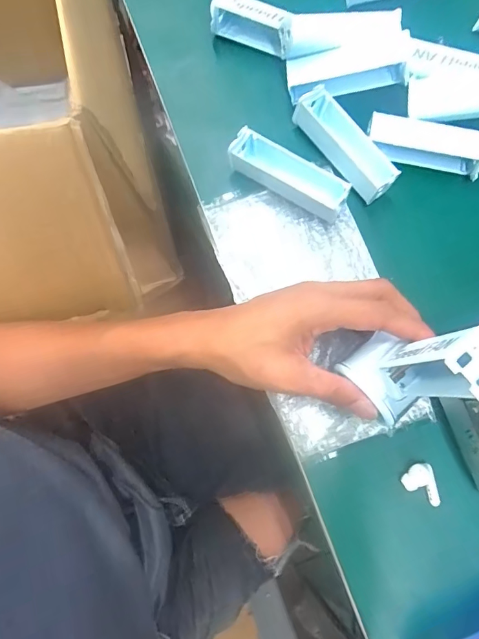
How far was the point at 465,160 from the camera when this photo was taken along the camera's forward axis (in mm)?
357

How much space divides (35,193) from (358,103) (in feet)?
0.921

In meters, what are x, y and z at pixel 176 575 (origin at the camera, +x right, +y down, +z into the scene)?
(-0.066, 0.270, 0.461)

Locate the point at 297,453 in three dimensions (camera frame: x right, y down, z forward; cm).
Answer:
(4.6, 10.6, 34.0)

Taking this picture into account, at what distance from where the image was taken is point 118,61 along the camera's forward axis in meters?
0.411

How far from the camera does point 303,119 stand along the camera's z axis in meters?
0.366

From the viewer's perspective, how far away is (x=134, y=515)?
42.5cm

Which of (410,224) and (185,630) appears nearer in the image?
(410,224)

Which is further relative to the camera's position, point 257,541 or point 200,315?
point 257,541

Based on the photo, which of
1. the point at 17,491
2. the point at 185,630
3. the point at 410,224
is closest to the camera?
the point at 17,491

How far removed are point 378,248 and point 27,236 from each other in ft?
0.961

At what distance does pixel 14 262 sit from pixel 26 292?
0.100 ft

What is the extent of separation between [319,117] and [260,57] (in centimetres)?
8.6

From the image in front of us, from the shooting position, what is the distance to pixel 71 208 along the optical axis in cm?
31.6

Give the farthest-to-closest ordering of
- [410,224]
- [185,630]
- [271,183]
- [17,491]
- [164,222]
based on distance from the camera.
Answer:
[164,222], [185,630], [410,224], [271,183], [17,491]

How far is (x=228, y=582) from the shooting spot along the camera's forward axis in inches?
18.58

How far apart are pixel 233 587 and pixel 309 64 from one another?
20.66 inches

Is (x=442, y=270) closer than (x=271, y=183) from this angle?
No

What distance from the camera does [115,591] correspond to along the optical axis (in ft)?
1.115

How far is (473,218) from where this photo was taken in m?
0.387

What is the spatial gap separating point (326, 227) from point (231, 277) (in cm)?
9.1

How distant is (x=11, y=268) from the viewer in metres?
0.346

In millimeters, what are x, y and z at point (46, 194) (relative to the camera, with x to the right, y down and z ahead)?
(-135, -87, 308)
